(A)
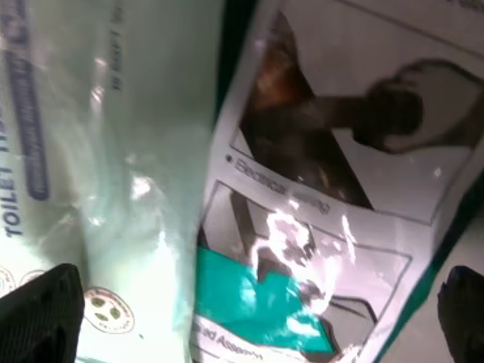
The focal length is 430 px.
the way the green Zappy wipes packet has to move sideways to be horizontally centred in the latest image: right.
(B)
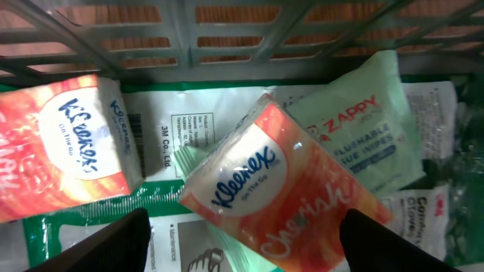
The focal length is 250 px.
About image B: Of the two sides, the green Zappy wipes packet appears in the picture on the right.
